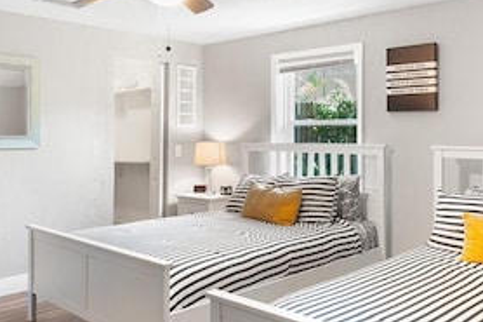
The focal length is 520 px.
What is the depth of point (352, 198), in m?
4.059
